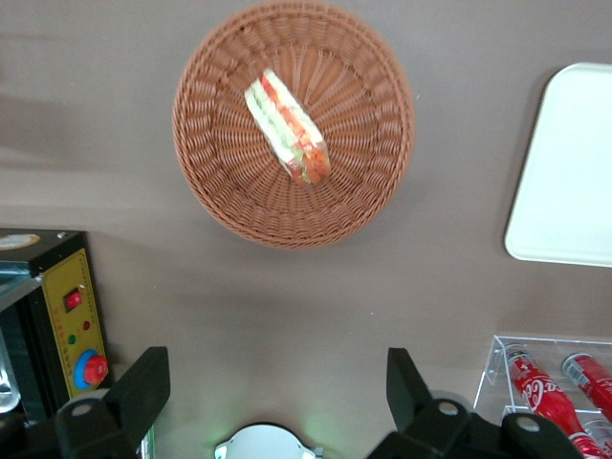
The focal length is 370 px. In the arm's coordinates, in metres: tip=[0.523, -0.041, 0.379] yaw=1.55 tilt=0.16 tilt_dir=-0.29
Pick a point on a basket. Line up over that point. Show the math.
Basket: pixel (337, 66)
Going straight down, the gripper lands at: (309, 188)
Error right in the picture ≈ 0.036 m
Error up in the picture ≈ 0.156 m
Picture right, in the arm's axes = (cos(yaw), sin(yaw)) = (cos(1.55), sin(1.55)) = (0.021, 1.000)
Picture up, in the arm's axes = (-sin(yaw), cos(yaw)) = (-1.000, 0.021)
Move = error right × picture right + error up × picture up = 0.036 × (0.021, 1.000) + 0.156 × (-1.000, 0.021) = (-0.155, 0.039) m
Goal = tip + move = (0.523, -0.041) + (-0.155, 0.039) = (0.368, -0.002) m
Distance to move = √((-0.155)² + 0.039²) = 0.160 m
Already lined up (within 0.02 m)? 0.160 ≥ 0.02, so no
